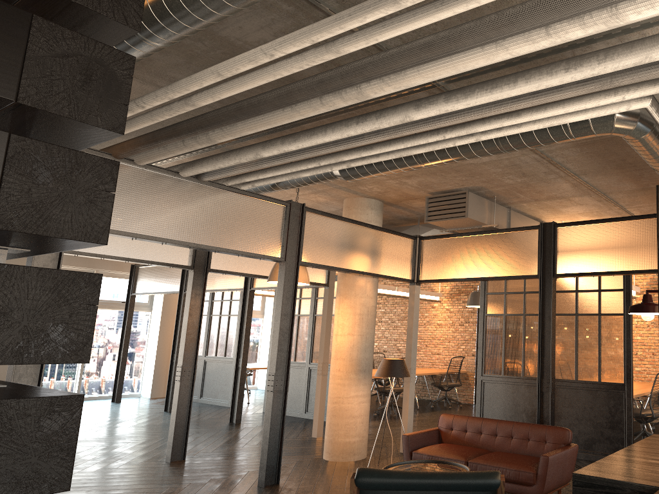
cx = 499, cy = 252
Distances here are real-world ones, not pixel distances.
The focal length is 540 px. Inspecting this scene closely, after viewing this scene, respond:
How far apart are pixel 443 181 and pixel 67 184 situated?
4.22 metres

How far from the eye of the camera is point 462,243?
672 cm

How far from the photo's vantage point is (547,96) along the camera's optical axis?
2882 millimetres

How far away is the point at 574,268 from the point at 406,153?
2647 mm

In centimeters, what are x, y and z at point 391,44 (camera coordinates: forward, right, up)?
(314, -64, 122)

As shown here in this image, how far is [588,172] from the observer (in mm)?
5371

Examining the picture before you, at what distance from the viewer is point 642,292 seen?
10.2m

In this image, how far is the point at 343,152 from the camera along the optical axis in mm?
4009

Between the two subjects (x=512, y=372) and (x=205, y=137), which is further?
(x=512, y=372)

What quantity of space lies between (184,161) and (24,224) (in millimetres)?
4244

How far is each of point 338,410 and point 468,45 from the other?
16.3ft

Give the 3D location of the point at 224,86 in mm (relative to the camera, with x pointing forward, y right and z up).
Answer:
(2954, -1517, 916)

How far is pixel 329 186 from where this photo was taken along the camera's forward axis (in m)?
6.16

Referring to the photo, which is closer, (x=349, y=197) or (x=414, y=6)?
(x=414, y=6)

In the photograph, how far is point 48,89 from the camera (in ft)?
5.48

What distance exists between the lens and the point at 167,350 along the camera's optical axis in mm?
11731

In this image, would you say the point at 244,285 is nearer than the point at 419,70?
No

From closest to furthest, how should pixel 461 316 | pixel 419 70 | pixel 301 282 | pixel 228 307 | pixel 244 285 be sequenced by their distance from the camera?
pixel 419 70
pixel 301 282
pixel 244 285
pixel 228 307
pixel 461 316

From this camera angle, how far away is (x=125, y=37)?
195 cm

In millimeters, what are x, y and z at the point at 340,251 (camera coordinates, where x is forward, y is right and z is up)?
(5969, -1775, 6)

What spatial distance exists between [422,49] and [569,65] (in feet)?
2.35

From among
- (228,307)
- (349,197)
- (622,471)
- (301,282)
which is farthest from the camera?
(228,307)

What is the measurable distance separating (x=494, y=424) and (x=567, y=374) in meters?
1.80
